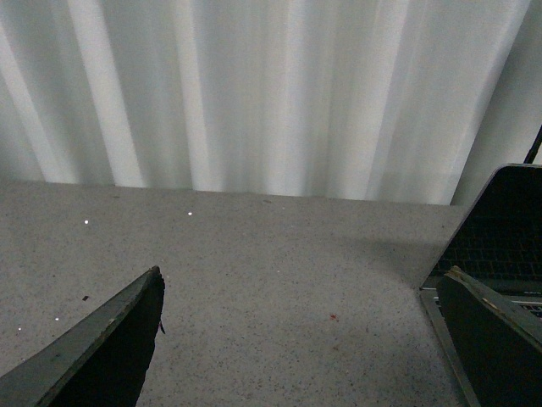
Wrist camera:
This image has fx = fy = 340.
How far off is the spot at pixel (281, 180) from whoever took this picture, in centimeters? 63.5
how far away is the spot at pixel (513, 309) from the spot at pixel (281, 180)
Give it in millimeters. 560
